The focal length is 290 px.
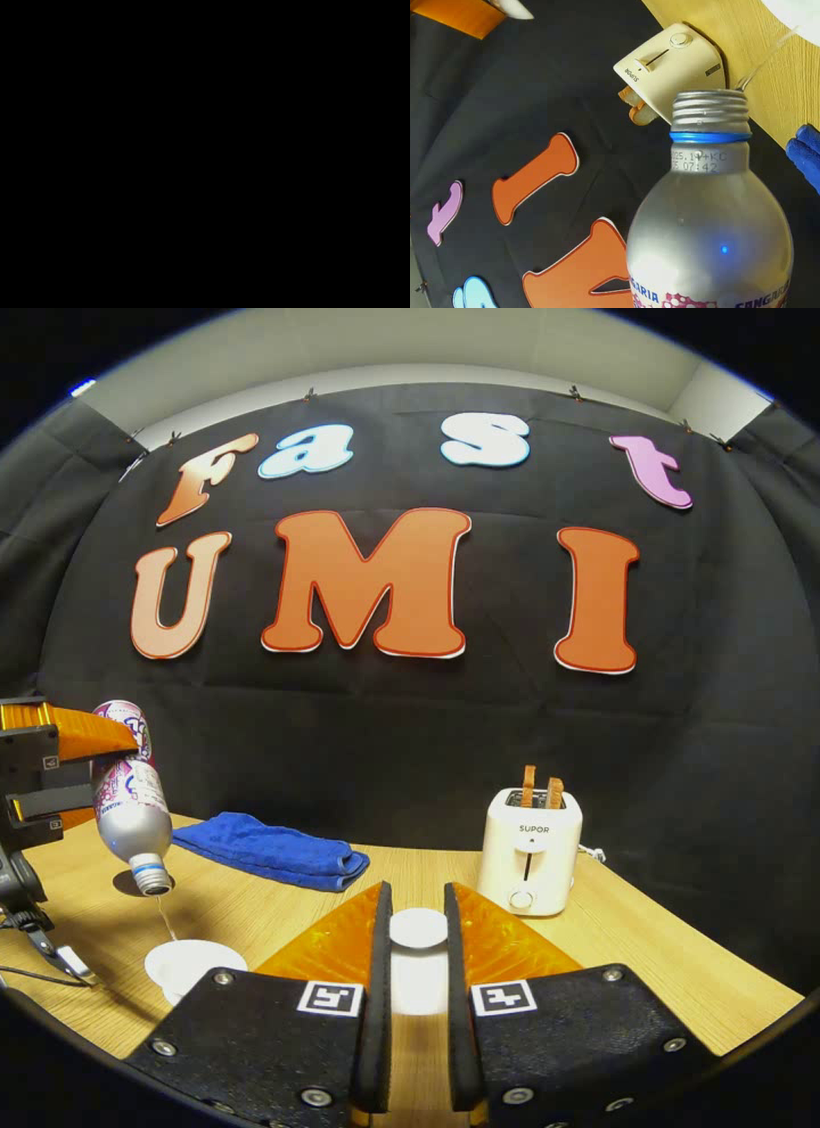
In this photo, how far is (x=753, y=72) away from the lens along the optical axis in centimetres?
34.1

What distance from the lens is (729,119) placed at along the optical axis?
0.080 meters

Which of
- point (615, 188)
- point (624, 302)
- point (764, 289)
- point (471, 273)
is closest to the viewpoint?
point (764, 289)

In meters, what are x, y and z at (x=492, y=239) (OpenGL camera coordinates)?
(-0.357, -0.237, -0.730)

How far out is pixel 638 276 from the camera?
0.080m

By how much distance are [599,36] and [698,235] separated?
0.682 metres

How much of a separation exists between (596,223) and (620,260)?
0.105 m

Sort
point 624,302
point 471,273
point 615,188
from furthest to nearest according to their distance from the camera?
point 471,273 > point 615,188 > point 624,302

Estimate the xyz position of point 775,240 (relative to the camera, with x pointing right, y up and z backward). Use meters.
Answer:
(0.045, -0.027, -0.069)

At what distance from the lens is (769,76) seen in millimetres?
308

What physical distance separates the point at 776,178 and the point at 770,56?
281mm

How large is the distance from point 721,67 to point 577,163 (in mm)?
369

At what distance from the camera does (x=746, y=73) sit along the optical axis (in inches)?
14.67

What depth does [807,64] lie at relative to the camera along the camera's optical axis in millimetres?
206

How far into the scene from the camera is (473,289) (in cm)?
73.2

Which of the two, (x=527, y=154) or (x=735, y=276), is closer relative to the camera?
(x=735, y=276)

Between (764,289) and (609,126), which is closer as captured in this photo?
(764,289)

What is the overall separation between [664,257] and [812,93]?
0.262 meters

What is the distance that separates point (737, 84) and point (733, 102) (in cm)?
41.6

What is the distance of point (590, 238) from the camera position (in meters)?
0.568

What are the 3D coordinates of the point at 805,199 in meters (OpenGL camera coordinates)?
(0.318, -0.075, -0.398)

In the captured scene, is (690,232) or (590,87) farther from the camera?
(590,87)

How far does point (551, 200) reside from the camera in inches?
25.72
